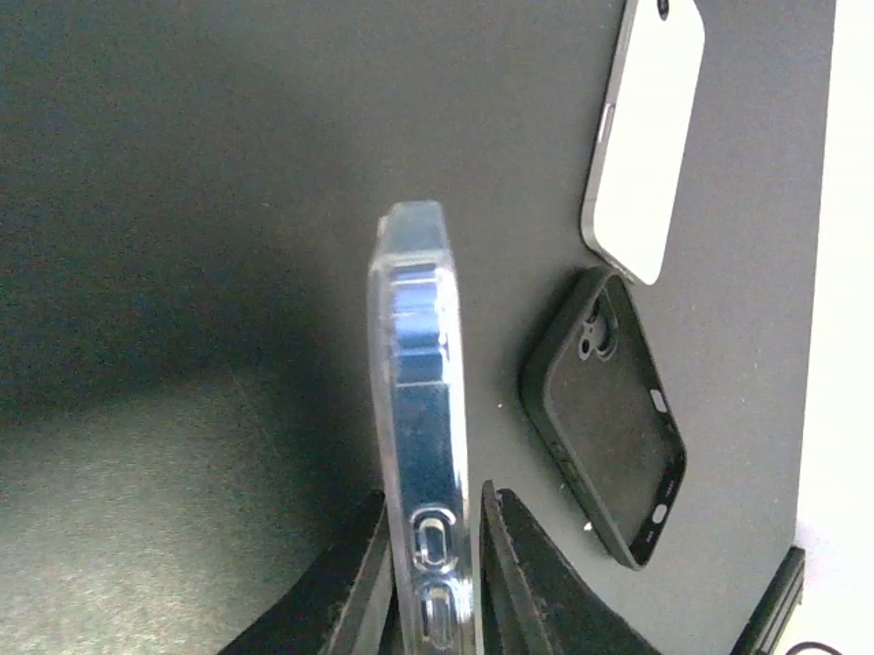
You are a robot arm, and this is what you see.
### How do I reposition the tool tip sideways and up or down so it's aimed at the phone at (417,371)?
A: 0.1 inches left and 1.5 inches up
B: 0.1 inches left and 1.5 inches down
A

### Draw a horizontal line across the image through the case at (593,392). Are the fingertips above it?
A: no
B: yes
A

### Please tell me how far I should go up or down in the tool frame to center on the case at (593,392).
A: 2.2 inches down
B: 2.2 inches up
A

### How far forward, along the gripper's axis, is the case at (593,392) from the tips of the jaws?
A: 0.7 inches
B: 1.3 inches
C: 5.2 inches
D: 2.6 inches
C

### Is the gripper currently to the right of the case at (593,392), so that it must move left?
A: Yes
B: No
B

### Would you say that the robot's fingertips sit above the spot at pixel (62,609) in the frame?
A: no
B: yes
B

